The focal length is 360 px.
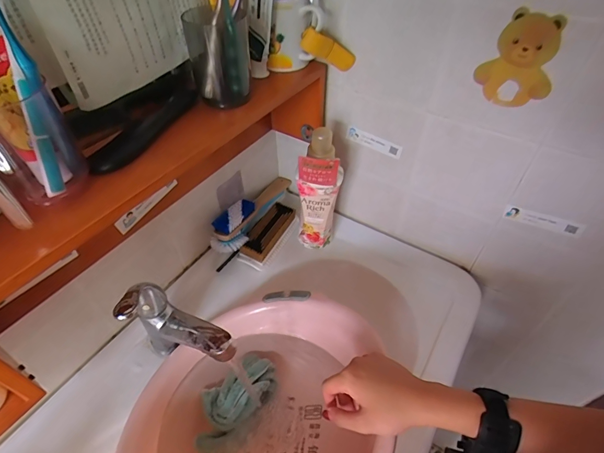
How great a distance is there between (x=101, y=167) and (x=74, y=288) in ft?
0.650

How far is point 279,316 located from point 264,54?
0.403 m

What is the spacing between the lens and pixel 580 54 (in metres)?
0.407

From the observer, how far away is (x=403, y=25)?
1.591 feet

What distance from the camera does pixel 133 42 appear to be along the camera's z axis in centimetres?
38.5

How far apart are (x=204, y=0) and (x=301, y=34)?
0.137 meters

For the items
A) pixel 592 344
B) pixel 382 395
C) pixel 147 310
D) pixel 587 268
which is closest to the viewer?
pixel 382 395

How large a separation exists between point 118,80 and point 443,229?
0.555 m

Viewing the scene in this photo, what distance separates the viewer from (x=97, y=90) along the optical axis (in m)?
0.375

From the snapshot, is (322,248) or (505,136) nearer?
(505,136)

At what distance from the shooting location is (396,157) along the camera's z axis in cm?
61.7

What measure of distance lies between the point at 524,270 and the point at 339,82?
0.445 meters

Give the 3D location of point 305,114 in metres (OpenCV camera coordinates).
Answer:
(0.007, -0.195, 0.628)

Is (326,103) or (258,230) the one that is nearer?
(326,103)

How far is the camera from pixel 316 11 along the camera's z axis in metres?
0.482

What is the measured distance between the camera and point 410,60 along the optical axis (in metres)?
0.504

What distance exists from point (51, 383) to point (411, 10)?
69.9 centimetres

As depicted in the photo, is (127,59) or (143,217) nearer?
(127,59)

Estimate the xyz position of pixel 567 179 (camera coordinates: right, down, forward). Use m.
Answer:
(0.358, -0.064, 0.487)

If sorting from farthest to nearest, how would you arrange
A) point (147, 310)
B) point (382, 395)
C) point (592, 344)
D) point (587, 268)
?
point (592, 344) > point (587, 268) > point (147, 310) > point (382, 395)

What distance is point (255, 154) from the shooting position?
2.307 feet

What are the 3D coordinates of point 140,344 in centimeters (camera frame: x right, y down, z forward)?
(-26.1, 19.0, 58.4)

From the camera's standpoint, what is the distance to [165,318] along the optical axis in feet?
1.671
